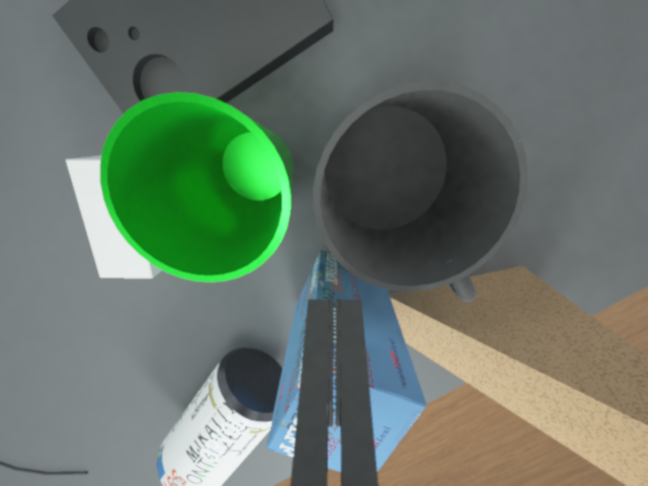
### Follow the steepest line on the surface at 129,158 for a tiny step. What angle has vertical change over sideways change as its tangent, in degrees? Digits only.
84

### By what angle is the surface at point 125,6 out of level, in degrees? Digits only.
0

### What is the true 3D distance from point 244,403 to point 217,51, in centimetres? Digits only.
23

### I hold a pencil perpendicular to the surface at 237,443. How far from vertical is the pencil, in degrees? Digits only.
17

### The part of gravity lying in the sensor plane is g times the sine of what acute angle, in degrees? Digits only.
21

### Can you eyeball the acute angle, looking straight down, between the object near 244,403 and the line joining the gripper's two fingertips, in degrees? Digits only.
55

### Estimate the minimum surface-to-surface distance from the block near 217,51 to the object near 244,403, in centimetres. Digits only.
17

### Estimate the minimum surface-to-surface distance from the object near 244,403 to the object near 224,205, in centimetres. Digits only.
12

